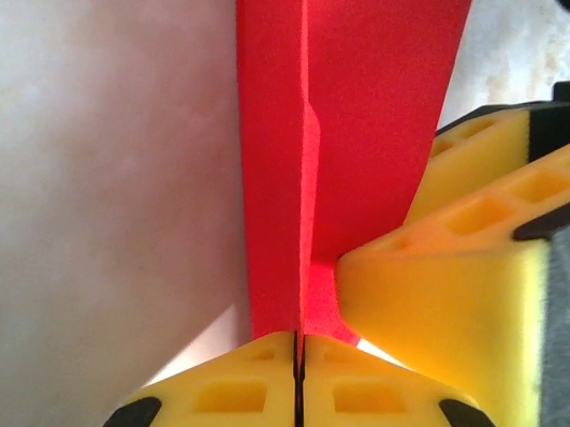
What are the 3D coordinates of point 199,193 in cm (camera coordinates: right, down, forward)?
(-2.0, -0.5, 9.8)

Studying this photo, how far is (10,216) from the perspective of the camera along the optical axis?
73 mm

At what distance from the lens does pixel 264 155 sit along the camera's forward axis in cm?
9.5

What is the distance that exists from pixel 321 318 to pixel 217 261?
0.105 ft

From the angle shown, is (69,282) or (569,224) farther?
(69,282)

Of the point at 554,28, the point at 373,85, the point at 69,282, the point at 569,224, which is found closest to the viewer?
the point at 569,224

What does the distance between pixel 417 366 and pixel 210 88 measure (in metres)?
0.073

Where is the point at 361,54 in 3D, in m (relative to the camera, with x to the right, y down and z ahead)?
(0.019, -0.040, 0.104)

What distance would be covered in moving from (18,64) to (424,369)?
0.294 feet

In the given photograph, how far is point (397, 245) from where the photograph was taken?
0.085 meters

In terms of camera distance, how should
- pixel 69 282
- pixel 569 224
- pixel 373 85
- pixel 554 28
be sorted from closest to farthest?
pixel 569 224 → pixel 69 282 → pixel 373 85 → pixel 554 28

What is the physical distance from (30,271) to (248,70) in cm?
5.9

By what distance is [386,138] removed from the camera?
107mm

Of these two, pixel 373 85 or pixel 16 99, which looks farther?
pixel 373 85

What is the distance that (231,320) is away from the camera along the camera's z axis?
0.361 ft

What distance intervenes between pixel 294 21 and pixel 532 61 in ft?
0.691

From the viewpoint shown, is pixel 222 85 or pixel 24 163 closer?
pixel 24 163

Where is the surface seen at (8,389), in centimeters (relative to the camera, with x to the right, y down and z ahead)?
(-5.0, 3.2, 7.7)

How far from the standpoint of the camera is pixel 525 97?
9.12 inches

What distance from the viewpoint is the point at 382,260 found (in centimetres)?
8.1

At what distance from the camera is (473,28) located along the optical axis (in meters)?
0.179

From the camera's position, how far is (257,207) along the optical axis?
100 millimetres

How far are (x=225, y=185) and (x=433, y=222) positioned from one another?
0.159ft
